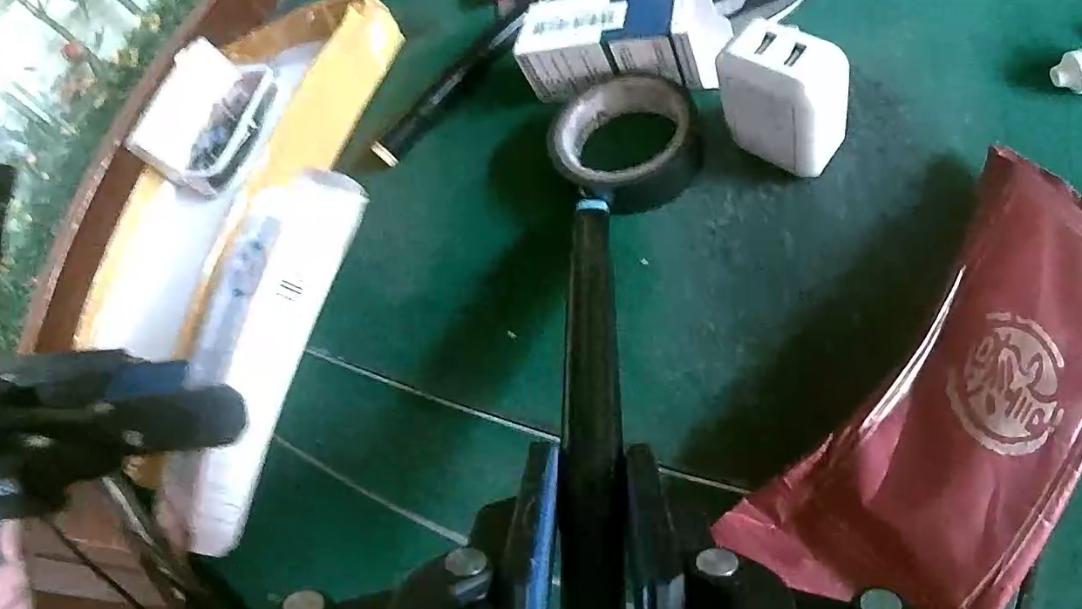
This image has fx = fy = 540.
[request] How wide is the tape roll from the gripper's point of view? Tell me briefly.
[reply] Something like 5.3cm.
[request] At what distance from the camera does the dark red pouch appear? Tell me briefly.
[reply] Roughly 10.8cm from the viewpoint.
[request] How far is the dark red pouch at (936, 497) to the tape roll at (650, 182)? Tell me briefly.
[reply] About 13.5cm apart.
